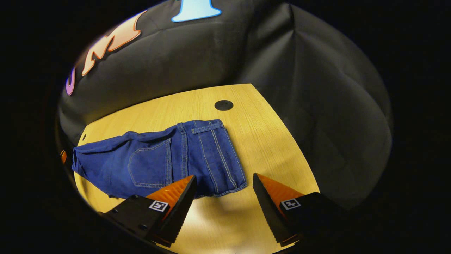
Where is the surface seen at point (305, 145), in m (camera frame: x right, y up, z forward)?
(0.450, -0.101, 0.522)

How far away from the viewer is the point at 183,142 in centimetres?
20.5

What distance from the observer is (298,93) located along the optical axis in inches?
18.21

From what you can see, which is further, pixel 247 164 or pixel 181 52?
pixel 181 52

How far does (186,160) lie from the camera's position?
18.2 centimetres

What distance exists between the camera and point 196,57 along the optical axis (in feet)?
1.016

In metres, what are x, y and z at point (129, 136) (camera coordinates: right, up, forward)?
(-0.234, -0.018, 0.200)

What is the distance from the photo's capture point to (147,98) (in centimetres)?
37.5

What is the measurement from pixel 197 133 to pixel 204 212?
160 mm

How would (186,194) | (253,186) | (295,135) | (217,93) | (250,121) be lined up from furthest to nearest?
1. (295,135)
2. (217,93)
3. (250,121)
4. (253,186)
5. (186,194)

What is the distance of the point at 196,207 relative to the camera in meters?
0.136

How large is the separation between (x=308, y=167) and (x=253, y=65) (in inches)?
17.93

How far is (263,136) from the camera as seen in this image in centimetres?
23.6

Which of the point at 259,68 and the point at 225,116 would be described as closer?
the point at 225,116

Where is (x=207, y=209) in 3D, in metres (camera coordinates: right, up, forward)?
(-0.029, -0.141, 0.134)

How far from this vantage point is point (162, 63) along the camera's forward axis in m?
0.288

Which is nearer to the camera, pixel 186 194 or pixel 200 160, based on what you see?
pixel 186 194

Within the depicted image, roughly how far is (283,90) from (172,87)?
0.519 metres

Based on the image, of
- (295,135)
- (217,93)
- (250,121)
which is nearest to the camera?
(250,121)

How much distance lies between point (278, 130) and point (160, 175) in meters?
0.267

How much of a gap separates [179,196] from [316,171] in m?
0.672

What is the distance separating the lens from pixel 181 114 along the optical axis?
304 millimetres

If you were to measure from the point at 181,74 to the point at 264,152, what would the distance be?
393 millimetres
